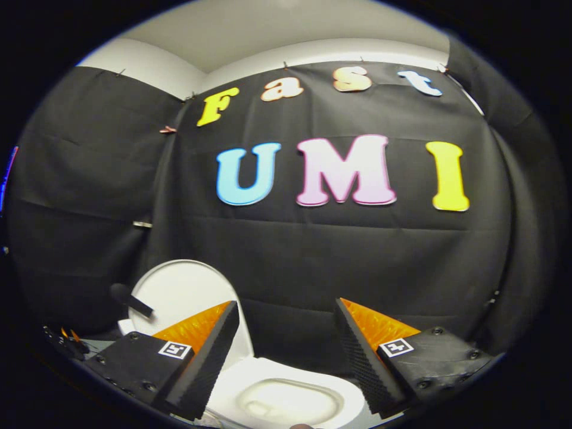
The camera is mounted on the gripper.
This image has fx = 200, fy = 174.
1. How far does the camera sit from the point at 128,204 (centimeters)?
approximately 93.1 cm
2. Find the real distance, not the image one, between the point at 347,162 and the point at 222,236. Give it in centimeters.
approximately 66.0 cm
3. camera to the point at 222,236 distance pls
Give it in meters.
approximately 0.876 m
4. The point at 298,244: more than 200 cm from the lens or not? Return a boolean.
false
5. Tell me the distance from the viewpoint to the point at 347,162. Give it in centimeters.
approximately 72.0 cm
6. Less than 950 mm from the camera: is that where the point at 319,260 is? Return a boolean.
true
